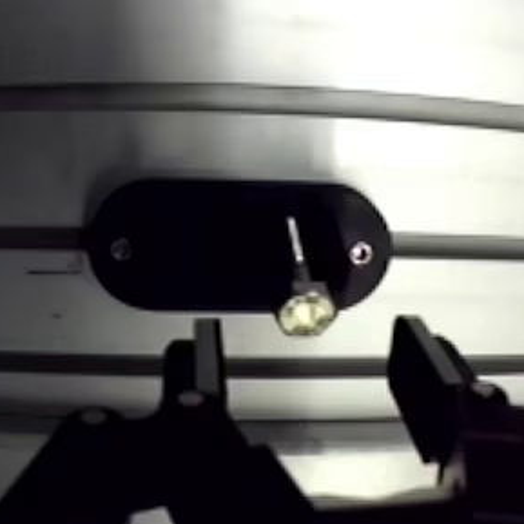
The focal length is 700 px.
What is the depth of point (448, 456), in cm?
12.7
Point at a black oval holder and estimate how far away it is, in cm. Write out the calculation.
Location: (184, 238)
Endpoints: (84, 245), (390, 245)
Apparent size = 390 - 84 = 306 px
Actual size: about 10.5 cm
Distance from the camera = focal length * actual size / apparent size = 700 * 10.5 / 306 = 24.0 cm
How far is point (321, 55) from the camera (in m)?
0.219
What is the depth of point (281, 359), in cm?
26.3
